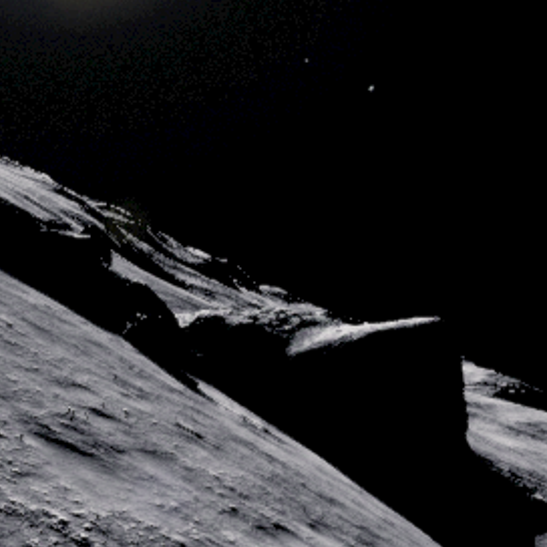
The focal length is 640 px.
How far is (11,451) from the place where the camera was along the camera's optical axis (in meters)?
6.90

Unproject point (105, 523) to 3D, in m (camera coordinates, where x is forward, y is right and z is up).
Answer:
(6.45, -1.81, -2.71)

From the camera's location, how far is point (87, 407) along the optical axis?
9.79 metres

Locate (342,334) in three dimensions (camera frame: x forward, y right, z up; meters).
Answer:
(24.76, 2.31, -2.46)

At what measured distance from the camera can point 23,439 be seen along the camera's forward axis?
24.3 feet

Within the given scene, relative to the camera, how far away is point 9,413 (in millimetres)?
7955

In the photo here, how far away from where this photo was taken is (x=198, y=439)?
11.5m

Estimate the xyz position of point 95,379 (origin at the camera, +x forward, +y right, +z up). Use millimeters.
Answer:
(11740, -3435, -2062)

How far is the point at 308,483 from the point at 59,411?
237 inches

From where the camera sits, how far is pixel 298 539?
30.1 ft

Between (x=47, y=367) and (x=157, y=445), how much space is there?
258 cm

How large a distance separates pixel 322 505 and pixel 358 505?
2.49 meters

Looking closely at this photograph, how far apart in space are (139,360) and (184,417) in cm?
355

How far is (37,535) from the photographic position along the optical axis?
18.1 feet

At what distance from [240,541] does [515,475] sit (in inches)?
2553

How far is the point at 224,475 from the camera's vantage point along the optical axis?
33.4 ft

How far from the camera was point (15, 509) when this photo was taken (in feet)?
18.8
